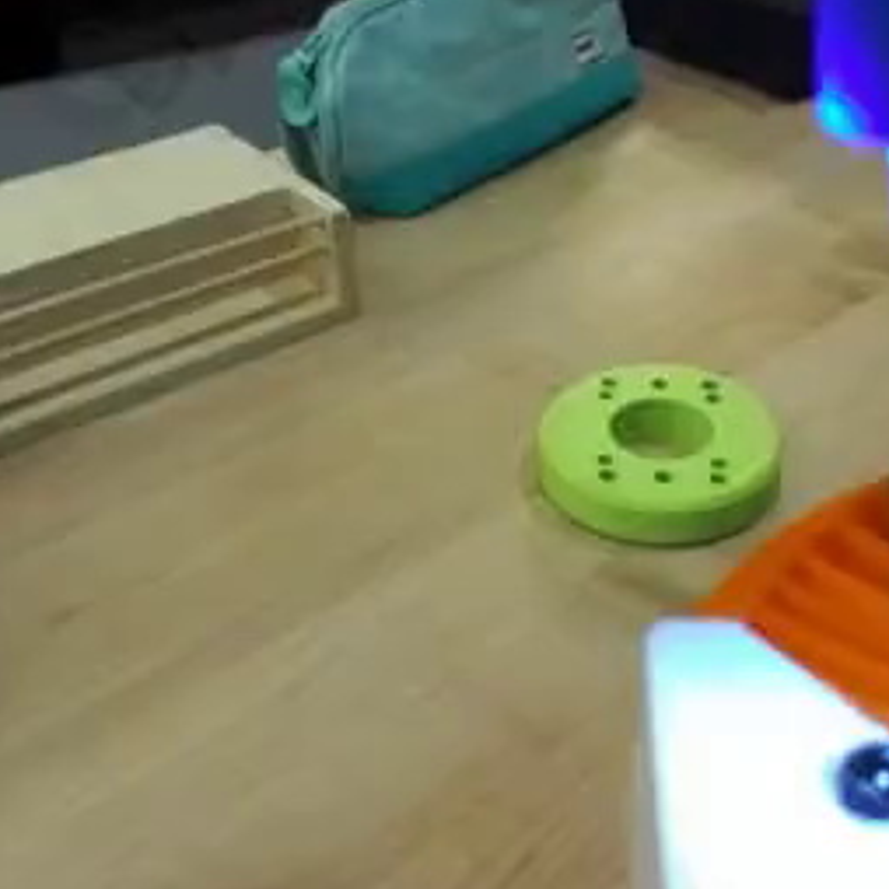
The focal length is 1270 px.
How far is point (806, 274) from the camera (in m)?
0.594
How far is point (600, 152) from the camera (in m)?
0.698
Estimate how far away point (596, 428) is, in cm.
46.0
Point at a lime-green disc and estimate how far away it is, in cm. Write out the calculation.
Location: (656, 435)
Edge pixels: (537, 455), (778, 455)
Size in pixels = 778 − 537 = 241 px
Real size ≈ 8.5 cm
Distance from the camera = focal length × real size / size in pixels = 1270 × 8.5 / 241 = 44.8 cm
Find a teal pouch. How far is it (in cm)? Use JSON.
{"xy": [470, 61], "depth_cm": 64.3}
